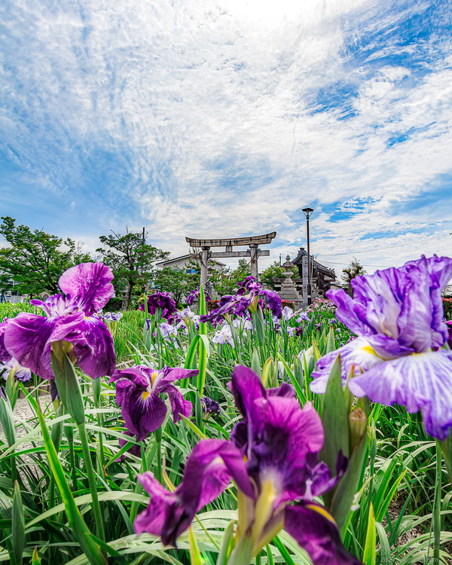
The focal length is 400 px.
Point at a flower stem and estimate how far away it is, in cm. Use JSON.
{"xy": [92, 479], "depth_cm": 52.0}
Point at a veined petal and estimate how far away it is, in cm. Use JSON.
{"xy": [191, 489], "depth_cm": 29.2}
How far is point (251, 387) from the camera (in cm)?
32.6
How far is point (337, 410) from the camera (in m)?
0.33
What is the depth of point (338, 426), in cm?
32.4
